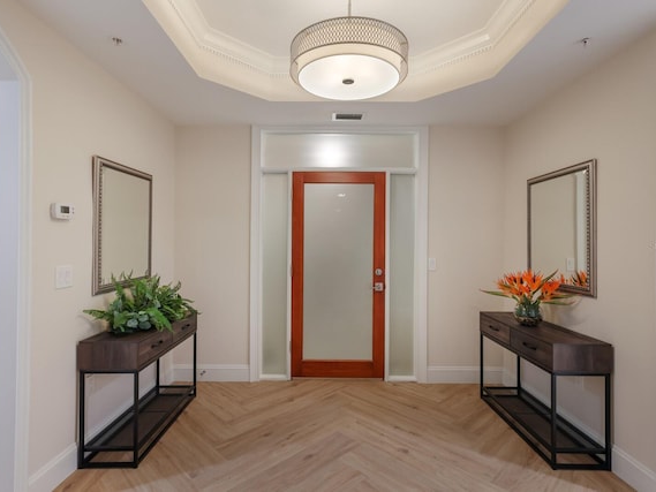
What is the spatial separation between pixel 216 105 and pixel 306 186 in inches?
43.4

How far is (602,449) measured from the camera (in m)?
2.27

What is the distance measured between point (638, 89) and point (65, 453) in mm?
3985

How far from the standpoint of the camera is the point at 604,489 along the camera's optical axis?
2064 millimetres

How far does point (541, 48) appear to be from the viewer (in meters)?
2.19

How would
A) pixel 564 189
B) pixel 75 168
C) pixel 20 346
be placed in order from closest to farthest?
pixel 20 346, pixel 75 168, pixel 564 189

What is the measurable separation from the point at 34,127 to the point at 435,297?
3.35 m

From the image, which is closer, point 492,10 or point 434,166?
point 492,10

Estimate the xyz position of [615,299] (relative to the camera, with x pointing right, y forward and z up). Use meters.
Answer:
(1.79, 2.24, -0.33)

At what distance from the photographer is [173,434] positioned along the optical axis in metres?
2.58

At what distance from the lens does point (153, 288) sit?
2688 mm

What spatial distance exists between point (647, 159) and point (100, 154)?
11.1 feet

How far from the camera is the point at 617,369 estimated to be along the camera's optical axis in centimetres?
222

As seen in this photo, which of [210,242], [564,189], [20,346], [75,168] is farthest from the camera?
[210,242]

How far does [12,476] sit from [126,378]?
996 millimetres

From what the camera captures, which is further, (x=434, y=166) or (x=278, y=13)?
(x=434, y=166)

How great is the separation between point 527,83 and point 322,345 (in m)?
2.88

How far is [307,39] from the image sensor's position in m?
1.83

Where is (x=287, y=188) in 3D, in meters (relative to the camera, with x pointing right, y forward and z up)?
(-0.41, 3.64, 0.59)

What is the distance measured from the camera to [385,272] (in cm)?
364

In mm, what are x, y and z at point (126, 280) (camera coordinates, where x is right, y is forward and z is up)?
(-1529, 2685, -262)

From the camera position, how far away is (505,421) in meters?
2.81

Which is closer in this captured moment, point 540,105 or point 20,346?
point 20,346
